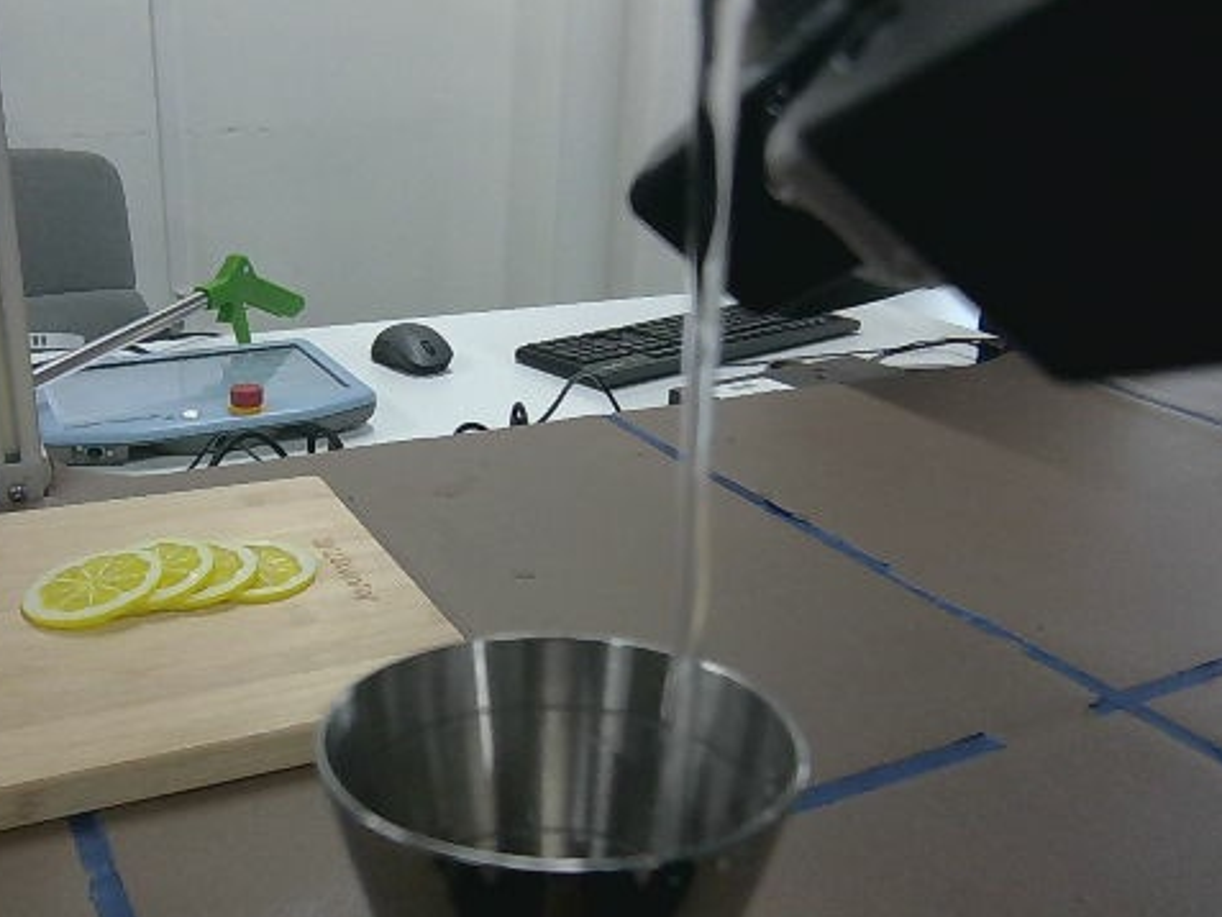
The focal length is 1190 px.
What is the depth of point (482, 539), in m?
0.62
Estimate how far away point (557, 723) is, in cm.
16.2
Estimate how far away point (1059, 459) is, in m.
0.76
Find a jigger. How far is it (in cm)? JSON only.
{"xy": [559, 826], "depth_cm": 16.2}
